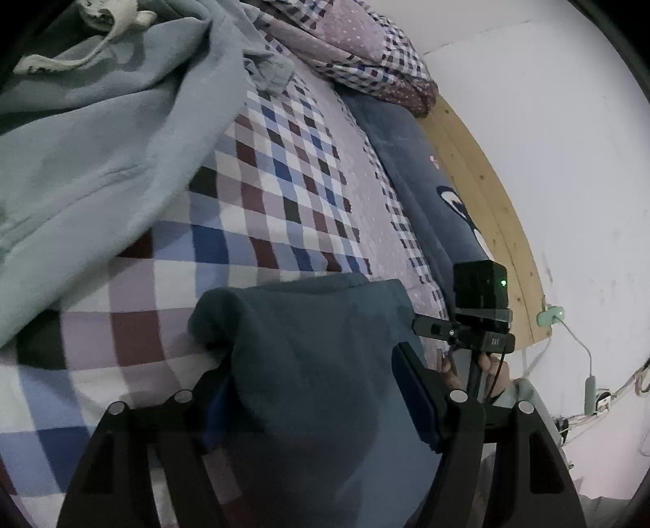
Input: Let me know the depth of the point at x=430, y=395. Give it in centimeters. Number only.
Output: 8.1
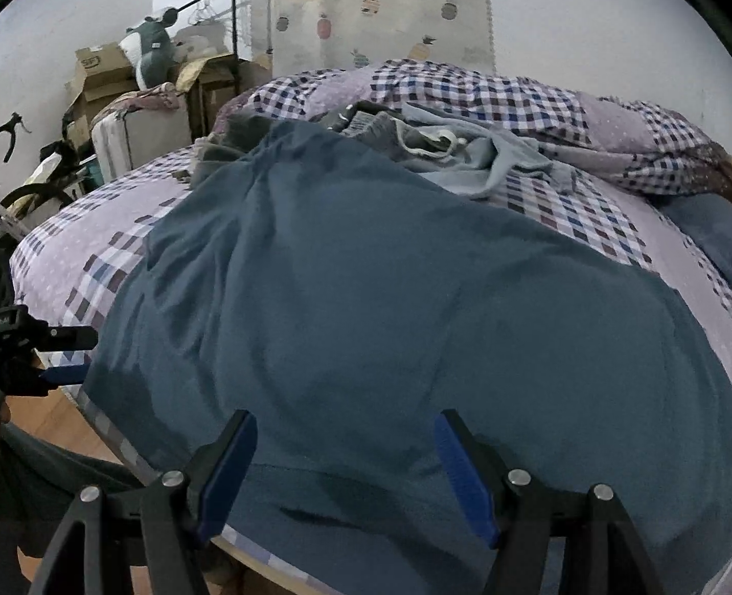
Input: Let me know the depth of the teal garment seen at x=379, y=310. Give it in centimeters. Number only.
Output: 18.3
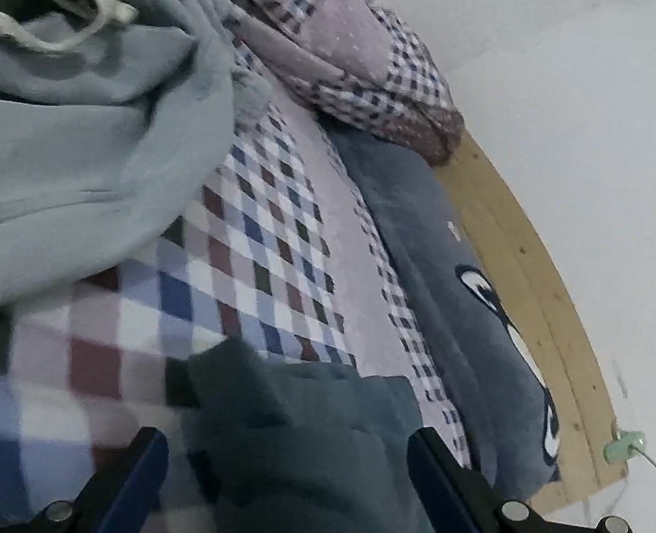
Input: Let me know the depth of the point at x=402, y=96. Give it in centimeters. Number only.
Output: 87.4
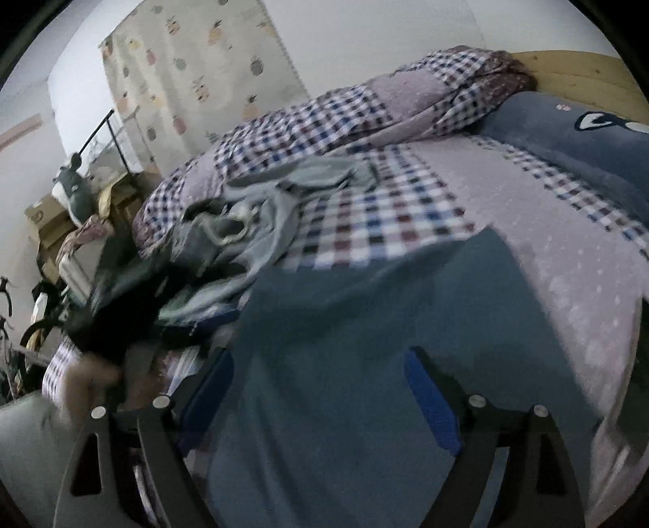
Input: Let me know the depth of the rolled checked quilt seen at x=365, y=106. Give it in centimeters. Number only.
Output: 66.3
